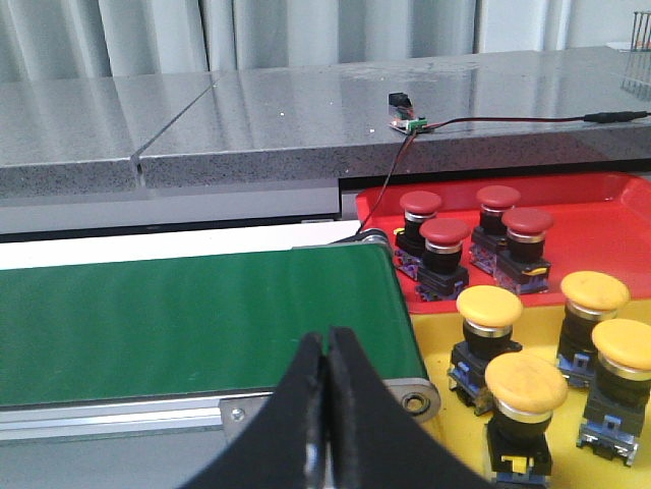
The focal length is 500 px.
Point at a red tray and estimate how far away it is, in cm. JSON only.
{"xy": [600, 233], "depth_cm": 51.7}
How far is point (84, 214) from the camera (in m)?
0.591
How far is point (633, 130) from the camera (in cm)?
53.5
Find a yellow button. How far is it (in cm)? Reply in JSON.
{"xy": [489, 306], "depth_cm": 29.4}
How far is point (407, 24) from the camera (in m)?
1.080
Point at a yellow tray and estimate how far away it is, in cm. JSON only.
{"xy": [458, 428], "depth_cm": 31.0}
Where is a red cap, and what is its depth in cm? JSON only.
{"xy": [527, 221], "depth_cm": 38.8}
